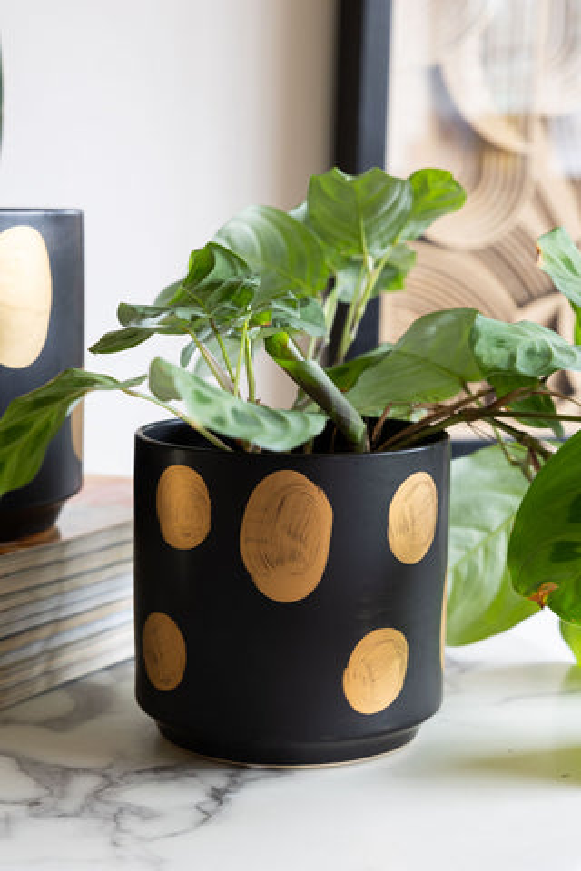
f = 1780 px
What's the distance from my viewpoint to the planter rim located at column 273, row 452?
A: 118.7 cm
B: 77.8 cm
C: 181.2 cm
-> B
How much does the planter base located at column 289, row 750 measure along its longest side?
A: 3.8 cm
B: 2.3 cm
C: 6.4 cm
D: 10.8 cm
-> D
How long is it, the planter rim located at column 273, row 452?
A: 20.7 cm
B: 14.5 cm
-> B
